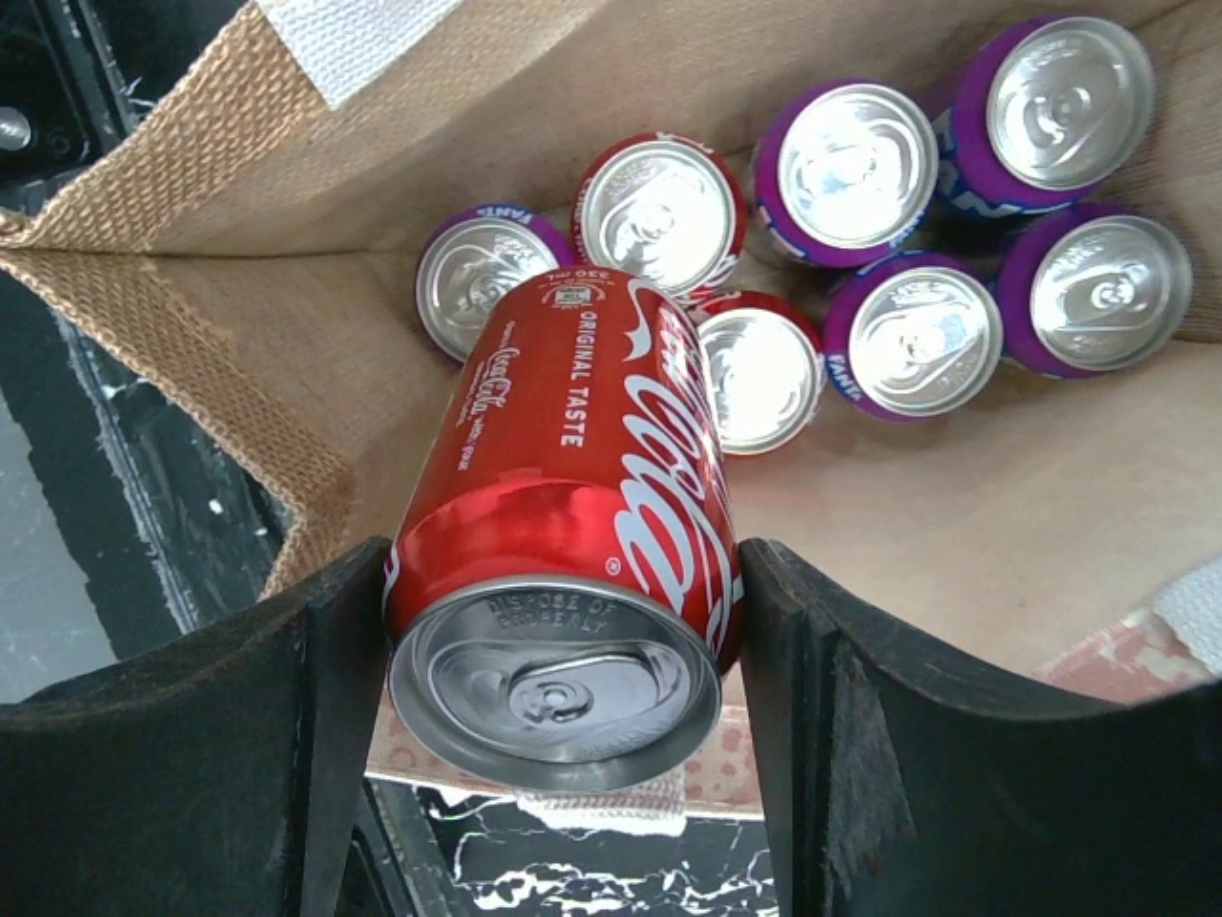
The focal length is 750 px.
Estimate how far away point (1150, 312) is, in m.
0.265
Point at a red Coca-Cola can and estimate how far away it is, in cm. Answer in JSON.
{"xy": [566, 583], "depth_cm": 10.6}
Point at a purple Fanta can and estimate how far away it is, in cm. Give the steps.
Position in the image: (1093, 287)
Edge pixels: (1078, 205), (1110, 370)
Size in pixels = √((1110 − 1078)² + (370 − 205)²) = 168 px
Physical size ≈ 6.0 cm
Distance from the camera = focal length × physical size ÷ size in pixels = 750 × 6.0 ÷ 168 = 26.8 cm
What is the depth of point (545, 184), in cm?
31.9
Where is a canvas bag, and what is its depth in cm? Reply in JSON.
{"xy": [235, 253], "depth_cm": 18.5}
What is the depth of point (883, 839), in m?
0.076
